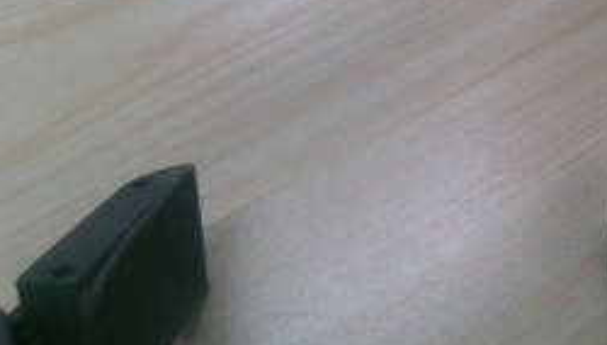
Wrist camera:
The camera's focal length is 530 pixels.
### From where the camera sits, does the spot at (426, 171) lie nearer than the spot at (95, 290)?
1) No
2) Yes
1

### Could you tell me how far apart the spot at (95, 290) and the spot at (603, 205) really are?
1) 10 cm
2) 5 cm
1

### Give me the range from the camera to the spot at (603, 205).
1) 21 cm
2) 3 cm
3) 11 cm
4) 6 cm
3

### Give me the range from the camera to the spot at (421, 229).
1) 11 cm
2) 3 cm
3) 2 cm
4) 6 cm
1

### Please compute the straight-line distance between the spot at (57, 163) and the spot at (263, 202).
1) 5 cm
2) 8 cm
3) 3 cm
1

